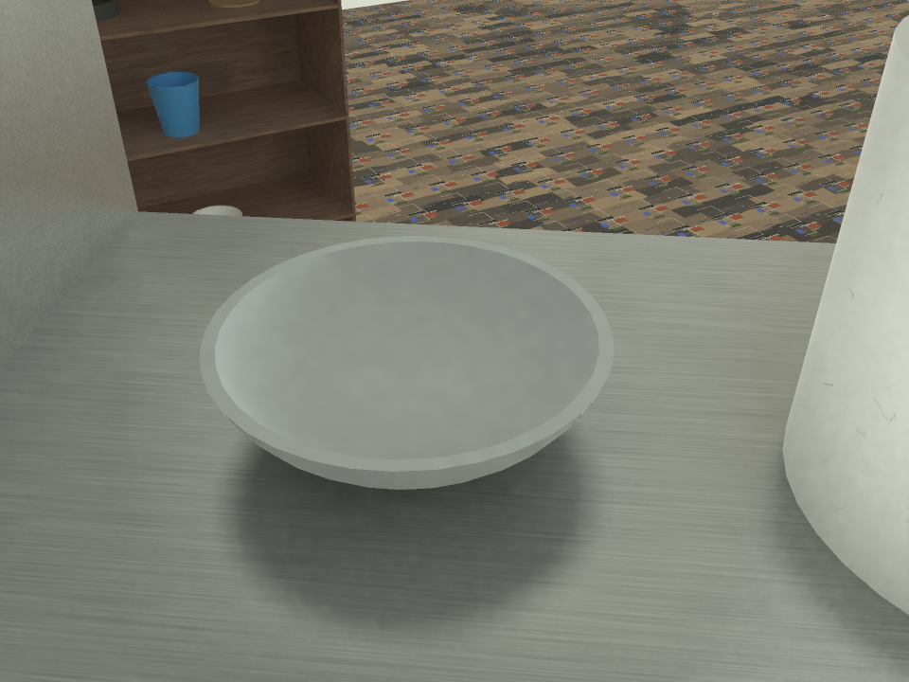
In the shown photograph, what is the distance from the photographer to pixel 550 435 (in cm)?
15.8

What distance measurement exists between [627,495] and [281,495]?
0.068 metres

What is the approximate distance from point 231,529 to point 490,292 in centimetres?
8.3

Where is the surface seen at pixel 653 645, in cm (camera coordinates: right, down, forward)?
(3.3, 5.0, 14.7)

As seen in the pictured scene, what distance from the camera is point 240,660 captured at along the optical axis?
0.475 ft

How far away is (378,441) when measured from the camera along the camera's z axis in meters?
0.183

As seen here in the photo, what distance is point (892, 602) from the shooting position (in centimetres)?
15.4

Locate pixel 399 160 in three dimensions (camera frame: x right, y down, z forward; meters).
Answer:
(-0.191, -0.622, 3.081)

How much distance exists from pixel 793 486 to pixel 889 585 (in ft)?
0.090

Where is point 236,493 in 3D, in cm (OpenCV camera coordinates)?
(-4.3, 3.0, 17.6)

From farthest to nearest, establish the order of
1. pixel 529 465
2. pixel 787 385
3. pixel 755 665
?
pixel 787 385, pixel 529 465, pixel 755 665

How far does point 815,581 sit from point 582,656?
0.046m

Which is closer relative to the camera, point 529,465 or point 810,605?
point 810,605

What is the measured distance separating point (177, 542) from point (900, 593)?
12.8 centimetres

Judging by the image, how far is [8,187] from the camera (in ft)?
0.686

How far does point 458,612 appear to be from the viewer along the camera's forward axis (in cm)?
15.3

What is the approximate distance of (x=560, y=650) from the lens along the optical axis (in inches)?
5.76

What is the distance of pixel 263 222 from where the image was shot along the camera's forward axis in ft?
0.894

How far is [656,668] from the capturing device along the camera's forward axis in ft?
0.471

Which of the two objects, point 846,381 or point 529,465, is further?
point 529,465

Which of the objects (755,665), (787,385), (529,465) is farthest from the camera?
(787,385)

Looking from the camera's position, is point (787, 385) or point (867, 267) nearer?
point (867, 267)

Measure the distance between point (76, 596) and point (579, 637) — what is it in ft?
0.286
